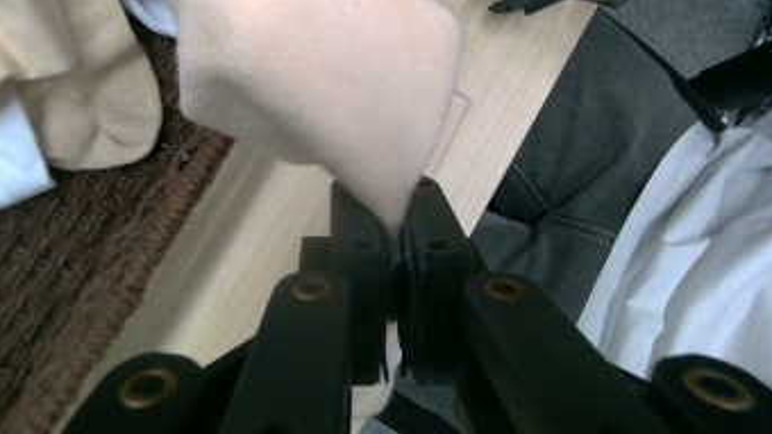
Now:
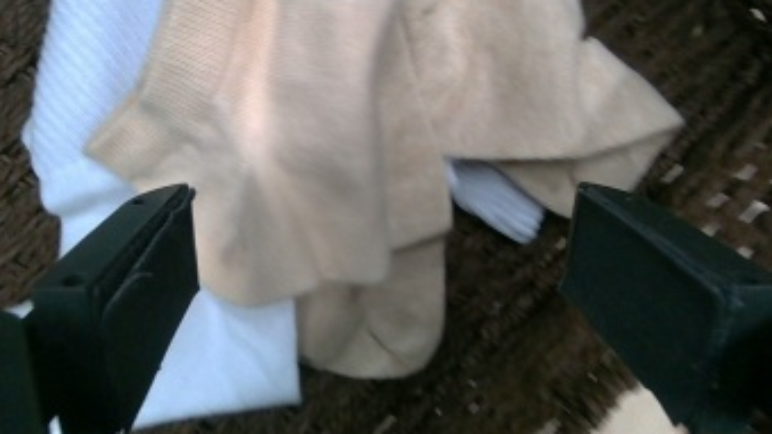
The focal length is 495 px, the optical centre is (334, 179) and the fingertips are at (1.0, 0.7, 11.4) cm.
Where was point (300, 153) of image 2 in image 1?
out of view
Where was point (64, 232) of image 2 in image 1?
out of view
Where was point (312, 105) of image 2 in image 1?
out of view
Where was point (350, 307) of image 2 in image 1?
[83, 117]
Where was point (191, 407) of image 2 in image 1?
out of view
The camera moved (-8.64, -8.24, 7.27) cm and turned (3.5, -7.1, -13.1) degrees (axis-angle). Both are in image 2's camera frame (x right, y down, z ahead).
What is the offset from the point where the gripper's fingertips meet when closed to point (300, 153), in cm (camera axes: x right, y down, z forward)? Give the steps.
Same point in image 1: out of view, so can't triangulate
Depth ≈ 13.0 cm
Right of the camera = (x − centre x) × depth / focal length = (300 − 334) × 13.0 / 495 = -0.9 cm
Down from the camera = (y − centre y) × depth / focal length = (153 − 179) × 13.0 / 495 = -0.7 cm
From the fingertips = (right, down, depth) − fingertips = (-0.9, -0.7, 13.0) − (1.0, 0.7, 11.4) = (-1.9, -1.4, 1.6) cm
Between the fingers? no
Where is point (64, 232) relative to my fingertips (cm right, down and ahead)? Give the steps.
Same point in image 1: out of view, so can't triangulate
Depth ≈ 16.4 cm
Right of the camera = (x − centre x) × depth / focal length = (64 − 334) × 16.4 / 495 = -8.9 cm
Down from the camera = (y − centre y) × depth / focal length = (232 − 179) × 16.4 / 495 = 1.8 cm
From the fingertips = (right, down, depth) − fingertips = (-8.9, 1.8, 16.4) − (1.0, 0.7, 11.4) = (-9.9, 1.1, 5.0) cm
Between the fingers? no
